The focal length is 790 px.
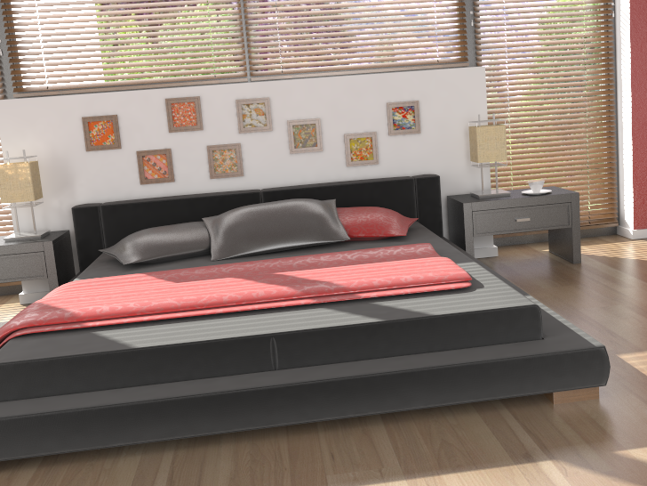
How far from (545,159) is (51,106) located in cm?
313

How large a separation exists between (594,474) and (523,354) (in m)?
0.52

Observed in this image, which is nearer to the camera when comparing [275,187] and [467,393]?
[467,393]

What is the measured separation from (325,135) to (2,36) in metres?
2.04

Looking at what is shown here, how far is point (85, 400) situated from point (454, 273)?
4.63 ft

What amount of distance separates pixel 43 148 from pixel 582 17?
3492 mm

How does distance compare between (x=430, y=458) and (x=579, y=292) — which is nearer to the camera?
(x=430, y=458)

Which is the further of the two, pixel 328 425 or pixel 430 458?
pixel 328 425

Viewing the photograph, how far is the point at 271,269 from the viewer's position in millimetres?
3518

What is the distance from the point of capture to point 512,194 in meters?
4.70

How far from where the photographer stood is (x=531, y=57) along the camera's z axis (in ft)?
17.0

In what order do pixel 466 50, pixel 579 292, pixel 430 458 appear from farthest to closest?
pixel 466 50 → pixel 579 292 → pixel 430 458

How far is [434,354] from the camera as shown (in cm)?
263

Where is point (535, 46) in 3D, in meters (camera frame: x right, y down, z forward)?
(1.41, -1.30, 5.16)

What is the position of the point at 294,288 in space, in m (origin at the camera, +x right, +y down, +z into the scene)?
(-0.11, 0.17, 3.01)

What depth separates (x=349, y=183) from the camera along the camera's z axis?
15.4 feet

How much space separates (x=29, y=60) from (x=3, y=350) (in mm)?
2695

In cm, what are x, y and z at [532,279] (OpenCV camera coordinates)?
(116, 20, 433)

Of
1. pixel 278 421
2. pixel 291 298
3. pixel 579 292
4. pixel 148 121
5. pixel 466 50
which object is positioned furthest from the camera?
pixel 466 50

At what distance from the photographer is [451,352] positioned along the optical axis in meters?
2.63

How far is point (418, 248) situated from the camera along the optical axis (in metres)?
3.65

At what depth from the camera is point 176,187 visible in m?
4.78

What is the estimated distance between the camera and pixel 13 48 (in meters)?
4.84
